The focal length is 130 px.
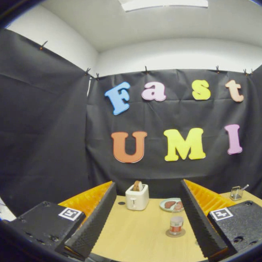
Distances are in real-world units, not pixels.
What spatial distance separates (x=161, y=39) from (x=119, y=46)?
2.861 ft

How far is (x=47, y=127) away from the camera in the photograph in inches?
34.80

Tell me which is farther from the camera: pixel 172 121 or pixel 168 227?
pixel 172 121

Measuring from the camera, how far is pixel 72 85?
113.6 cm

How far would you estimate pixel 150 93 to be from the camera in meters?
1.240

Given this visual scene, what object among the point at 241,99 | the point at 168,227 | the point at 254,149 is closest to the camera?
the point at 168,227

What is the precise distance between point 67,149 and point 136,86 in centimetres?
97.0

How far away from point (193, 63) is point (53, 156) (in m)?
2.196

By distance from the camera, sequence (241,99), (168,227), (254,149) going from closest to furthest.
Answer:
(168,227), (254,149), (241,99)

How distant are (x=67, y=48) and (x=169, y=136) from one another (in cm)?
220.1

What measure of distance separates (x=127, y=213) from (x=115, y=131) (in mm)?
802

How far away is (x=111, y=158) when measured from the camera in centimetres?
114.3

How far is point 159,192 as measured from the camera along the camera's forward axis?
97.7 centimetres

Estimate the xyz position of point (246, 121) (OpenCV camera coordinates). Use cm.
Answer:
(113.9, -12.3, 93.1)

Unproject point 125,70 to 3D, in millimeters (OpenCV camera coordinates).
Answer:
(-81, -831, 1422)

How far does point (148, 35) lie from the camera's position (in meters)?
1.853

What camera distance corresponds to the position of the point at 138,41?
6.673 ft

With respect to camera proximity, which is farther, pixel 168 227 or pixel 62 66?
pixel 62 66

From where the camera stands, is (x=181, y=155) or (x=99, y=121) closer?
(x=181, y=155)

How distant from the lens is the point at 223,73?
1127 mm

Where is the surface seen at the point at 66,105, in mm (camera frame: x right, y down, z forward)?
(-593, -264, 1072)

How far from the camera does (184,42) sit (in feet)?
5.716

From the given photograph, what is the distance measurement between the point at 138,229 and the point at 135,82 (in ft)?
4.767
